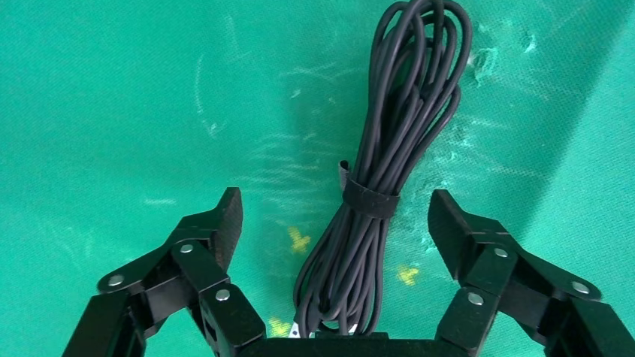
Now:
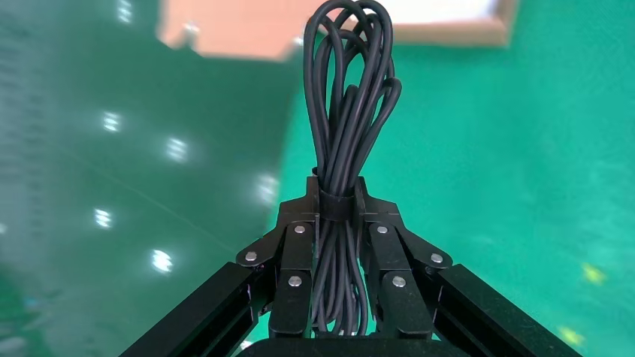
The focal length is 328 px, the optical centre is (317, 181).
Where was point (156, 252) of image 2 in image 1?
out of view
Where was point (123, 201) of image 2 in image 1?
out of view
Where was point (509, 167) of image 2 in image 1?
[180, 75]
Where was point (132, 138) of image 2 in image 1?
out of view
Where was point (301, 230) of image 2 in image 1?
on the gripper
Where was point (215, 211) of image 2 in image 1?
out of view
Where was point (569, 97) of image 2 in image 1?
out of view
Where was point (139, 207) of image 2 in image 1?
out of view
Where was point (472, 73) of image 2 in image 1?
out of view
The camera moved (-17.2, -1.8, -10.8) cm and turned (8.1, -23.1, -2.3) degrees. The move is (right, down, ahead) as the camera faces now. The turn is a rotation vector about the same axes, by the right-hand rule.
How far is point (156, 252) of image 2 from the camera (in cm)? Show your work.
Match in image 1: out of view, so can't triangulate
Depth by eye ≈ 59.5 cm
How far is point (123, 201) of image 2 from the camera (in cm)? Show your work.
Match in image 1: out of view, so can't triangulate
Depth by eye ≈ 63.1 cm
